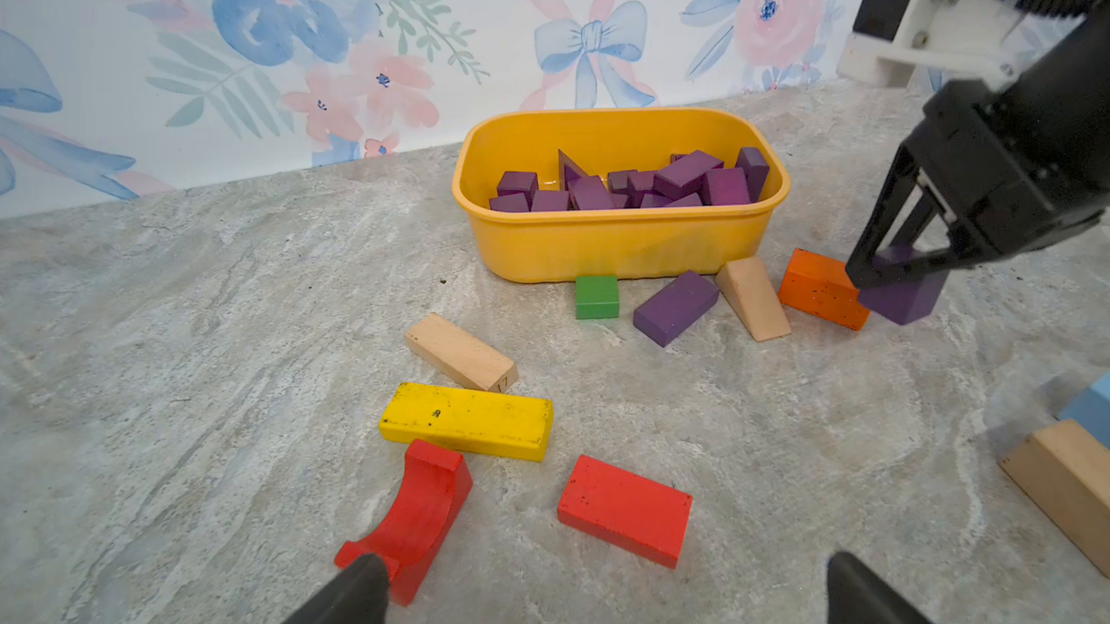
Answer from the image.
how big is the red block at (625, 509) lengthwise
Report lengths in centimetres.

5.9 centimetres.

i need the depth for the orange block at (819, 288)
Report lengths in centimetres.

31.2 centimetres.

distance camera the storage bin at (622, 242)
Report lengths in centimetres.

31.6 centimetres.

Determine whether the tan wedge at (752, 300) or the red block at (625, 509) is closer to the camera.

The red block.

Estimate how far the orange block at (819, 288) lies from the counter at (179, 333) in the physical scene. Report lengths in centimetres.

43.8 centimetres.

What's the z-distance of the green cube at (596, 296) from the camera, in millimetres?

318 millimetres.

